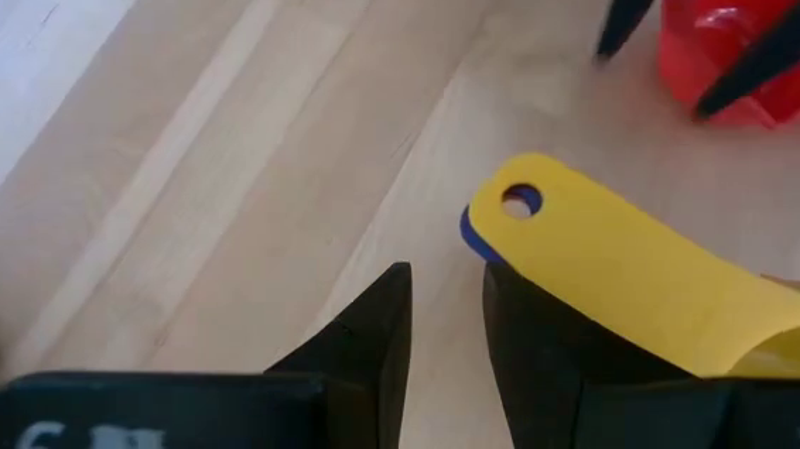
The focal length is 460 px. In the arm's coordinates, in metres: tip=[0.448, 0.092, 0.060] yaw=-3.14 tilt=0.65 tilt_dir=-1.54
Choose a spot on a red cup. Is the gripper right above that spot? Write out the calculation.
Red cup: at (727, 4)
Going straight down, the gripper lands at: (435, 300)
Offset right in the image ≈ 0.109 m
Offset up in the image ≈ 0.104 m
Image right, in the arm's axes = (cos(yaw), sin(yaw)) = (cos(-3.14), sin(-3.14)) = (-1.000, -0.002)
Image up, in the arm's axes = (-sin(yaw), cos(yaw)) = (0.002, -1.000)
Move = offset right × image right + offset up × image up = 0.109 × (-1.000, -0.002) + 0.104 × (0.002, -1.000) = (-0.109, -0.104) m
Target = tip + move = (0.448, 0.092) + (-0.109, -0.104) = (0.339, -0.012) m
Distance to move = √((-0.109)² + (-0.104)²) = 0.151 m
Lined up (within 0.02 m)? 0.151 ≥ 0.02, so no
